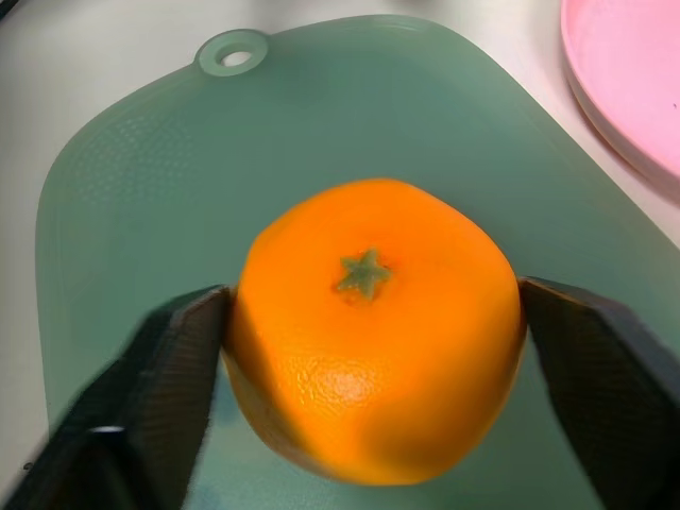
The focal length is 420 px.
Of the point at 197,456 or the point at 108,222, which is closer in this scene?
the point at 197,456

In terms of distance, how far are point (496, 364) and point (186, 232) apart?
0.119 meters

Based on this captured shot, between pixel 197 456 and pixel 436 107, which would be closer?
pixel 197 456

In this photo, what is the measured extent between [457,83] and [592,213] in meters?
0.075

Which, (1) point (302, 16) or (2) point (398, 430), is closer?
(2) point (398, 430)

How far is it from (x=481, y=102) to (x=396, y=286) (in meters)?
0.121

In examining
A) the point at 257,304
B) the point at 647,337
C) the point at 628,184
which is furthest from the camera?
the point at 628,184

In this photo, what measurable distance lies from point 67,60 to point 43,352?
15.0cm

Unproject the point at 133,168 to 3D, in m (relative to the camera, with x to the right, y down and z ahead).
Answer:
(-0.084, -0.035, 0.172)

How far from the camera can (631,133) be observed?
0.151 meters

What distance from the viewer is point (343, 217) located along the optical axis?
0.092 meters

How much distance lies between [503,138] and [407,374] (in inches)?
4.77

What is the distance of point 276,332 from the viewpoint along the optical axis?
8.1cm

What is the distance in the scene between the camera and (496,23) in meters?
0.190

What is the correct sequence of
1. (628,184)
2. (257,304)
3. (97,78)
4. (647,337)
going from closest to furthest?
(647,337) < (257,304) < (628,184) < (97,78)

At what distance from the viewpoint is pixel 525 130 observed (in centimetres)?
16.3

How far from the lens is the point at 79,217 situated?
0.165m

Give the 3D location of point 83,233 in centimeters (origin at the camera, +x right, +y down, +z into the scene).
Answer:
(-9.8, -0.8, 16.1)

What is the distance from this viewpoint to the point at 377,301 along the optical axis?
8.0cm

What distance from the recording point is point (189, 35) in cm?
20.5

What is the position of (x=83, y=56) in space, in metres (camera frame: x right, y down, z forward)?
(-0.126, -0.098, 0.207)

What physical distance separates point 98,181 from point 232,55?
83 mm

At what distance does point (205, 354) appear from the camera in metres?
0.081
